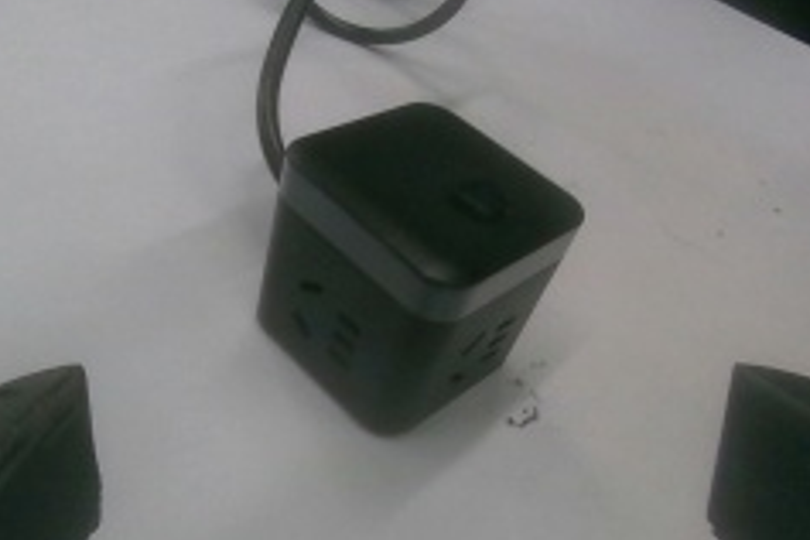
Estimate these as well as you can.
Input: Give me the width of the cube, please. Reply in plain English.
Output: The cube is roughly 7.9 cm across.
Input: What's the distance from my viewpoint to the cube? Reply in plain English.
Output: From where the picture was taken, the cube is about 16.0 cm away.
